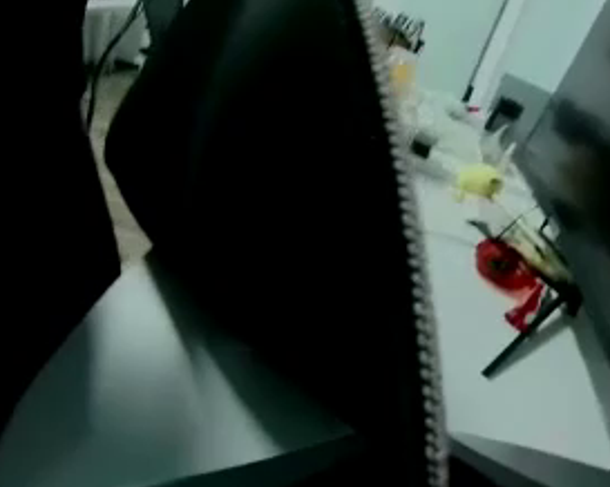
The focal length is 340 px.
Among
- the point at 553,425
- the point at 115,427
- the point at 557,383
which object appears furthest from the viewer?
the point at 557,383

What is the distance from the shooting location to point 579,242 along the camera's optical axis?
278mm

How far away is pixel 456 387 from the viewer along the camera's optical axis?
0.895ft

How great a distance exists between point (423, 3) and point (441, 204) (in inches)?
115.08

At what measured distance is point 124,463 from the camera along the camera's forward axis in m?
0.183

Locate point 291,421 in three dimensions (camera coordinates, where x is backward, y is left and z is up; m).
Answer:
(-0.212, 0.014, -0.116)

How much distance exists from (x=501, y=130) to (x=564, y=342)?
623 mm

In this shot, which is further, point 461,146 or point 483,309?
point 461,146

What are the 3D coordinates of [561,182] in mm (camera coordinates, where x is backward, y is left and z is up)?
(-362, -337, 91)

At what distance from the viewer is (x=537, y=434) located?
0.751 feet

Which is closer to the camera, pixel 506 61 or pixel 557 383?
pixel 557 383

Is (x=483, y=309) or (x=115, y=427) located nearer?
(x=115, y=427)

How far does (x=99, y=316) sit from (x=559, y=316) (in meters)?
0.529

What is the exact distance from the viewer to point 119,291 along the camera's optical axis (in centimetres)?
30.4

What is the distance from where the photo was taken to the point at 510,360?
0.300 metres

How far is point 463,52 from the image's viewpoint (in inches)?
101.44

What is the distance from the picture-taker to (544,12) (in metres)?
1.118

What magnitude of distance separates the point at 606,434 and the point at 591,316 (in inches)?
5.65

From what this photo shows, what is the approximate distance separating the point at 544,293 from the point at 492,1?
3.105 metres

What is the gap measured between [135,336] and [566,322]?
0.495 m

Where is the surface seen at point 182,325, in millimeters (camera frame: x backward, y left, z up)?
(-275, 101, -64)

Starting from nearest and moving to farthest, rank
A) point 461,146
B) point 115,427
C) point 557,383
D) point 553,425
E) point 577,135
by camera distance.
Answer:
point 115,427 < point 553,425 < point 557,383 < point 577,135 < point 461,146

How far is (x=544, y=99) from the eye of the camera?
2.565 ft
